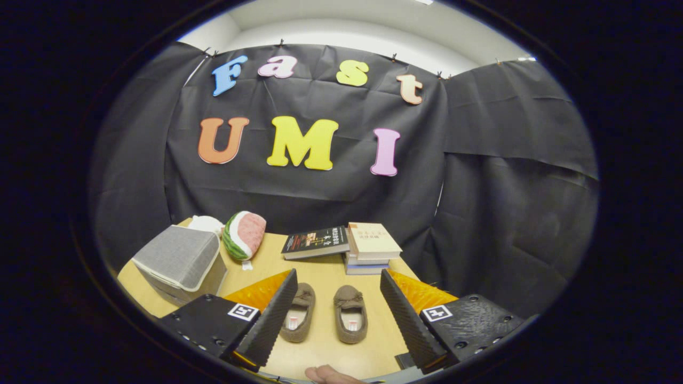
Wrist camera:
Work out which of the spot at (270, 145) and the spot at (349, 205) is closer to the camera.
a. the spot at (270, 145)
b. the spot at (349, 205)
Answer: a
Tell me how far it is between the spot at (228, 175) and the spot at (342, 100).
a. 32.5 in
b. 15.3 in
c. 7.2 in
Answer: a
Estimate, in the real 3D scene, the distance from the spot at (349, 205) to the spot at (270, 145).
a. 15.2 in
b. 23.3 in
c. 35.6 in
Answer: b
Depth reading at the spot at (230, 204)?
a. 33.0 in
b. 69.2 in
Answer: a
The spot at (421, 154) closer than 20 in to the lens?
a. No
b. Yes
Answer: a
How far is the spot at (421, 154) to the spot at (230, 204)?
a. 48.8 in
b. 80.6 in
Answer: a
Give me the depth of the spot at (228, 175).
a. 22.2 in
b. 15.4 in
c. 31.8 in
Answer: c
